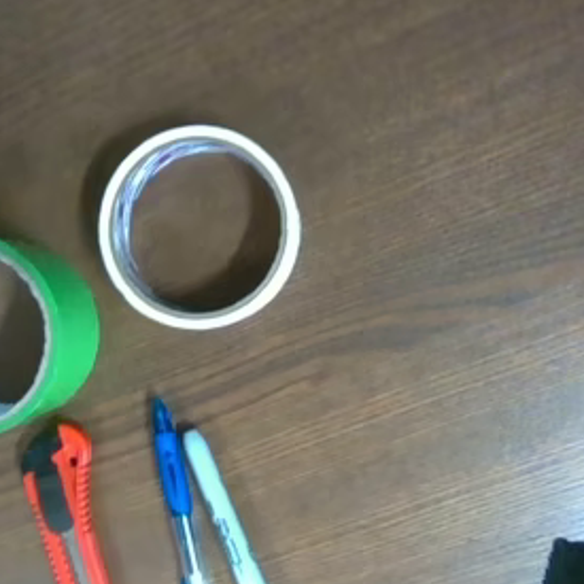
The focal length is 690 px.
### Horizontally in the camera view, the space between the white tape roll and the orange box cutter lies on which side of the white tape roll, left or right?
Left.

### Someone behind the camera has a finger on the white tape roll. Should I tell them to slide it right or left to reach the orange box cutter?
Left.

